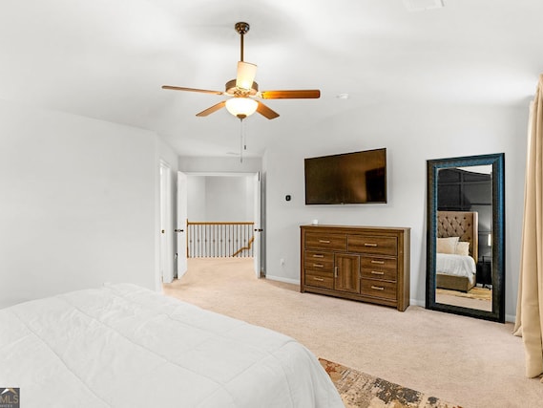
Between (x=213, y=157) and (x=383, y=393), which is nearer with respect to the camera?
(x=383, y=393)

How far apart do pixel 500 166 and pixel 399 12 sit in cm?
245

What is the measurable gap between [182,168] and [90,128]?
2847 mm

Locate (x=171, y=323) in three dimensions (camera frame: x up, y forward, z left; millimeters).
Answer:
(-614, 1633, 517)

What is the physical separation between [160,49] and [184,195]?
3.72 metres

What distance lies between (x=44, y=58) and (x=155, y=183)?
208cm

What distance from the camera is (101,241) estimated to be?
3841 mm

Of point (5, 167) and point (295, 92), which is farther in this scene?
point (5, 167)

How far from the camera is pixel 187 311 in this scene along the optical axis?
1809 millimetres

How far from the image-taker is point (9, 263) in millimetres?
3110

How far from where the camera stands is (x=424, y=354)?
2.78 m

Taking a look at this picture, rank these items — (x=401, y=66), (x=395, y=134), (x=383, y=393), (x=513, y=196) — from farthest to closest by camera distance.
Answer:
(x=395, y=134)
(x=513, y=196)
(x=401, y=66)
(x=383, y=393)

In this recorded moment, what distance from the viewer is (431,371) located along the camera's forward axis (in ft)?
8.25

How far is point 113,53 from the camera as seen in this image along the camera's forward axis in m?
2.57

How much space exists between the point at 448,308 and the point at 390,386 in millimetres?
2026

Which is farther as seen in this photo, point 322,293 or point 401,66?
point 322,293

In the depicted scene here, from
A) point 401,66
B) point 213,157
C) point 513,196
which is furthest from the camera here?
point 213,157

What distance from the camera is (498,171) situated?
11.8ft

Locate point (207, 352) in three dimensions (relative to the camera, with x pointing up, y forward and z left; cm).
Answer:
(-61, 132, 27)

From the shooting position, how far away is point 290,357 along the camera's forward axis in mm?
1363

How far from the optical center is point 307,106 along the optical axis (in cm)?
427

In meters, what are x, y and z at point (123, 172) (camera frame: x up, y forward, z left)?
(0.41, 4.06, 1.90)

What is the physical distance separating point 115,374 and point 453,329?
339cm
